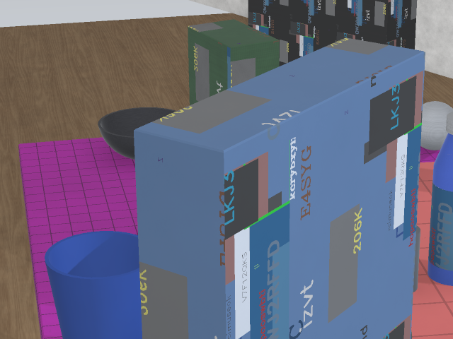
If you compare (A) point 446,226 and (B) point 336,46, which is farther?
(A) point 446,226

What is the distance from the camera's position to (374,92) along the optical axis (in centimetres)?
64.7

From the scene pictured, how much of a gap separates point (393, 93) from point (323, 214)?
84 millimetres

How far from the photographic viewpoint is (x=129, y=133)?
4.722 feet

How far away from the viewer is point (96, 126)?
4245 millimetres

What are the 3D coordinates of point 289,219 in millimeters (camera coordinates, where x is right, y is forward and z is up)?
(31, 602, -25)

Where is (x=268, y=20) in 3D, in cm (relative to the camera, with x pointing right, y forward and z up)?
(4.8, 137.7, 16.8)

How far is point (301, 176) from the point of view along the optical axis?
1.977 feet

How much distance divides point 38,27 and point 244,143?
506.0 centimetres

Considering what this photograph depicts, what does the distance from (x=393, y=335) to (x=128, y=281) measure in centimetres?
25.1

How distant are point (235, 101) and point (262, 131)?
4.5 centimetres

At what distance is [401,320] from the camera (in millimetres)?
737

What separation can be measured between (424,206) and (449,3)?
350.4 cm

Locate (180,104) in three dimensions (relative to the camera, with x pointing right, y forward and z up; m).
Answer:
(-0.170, 4.465, 0.240)

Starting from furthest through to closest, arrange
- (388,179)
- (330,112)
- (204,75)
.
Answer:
1. (204,75)
2. (388,179)
3. (330,112)

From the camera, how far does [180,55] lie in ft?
16.581

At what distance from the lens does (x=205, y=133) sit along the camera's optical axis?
22.16 inches

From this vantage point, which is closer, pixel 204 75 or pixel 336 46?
pixel 336 46

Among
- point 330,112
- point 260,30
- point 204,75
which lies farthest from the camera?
point 260,30

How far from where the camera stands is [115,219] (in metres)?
1.238

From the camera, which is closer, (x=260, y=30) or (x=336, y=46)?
(x=336, y=46)

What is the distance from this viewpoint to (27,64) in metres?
4.956

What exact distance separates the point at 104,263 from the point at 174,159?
0.439 m
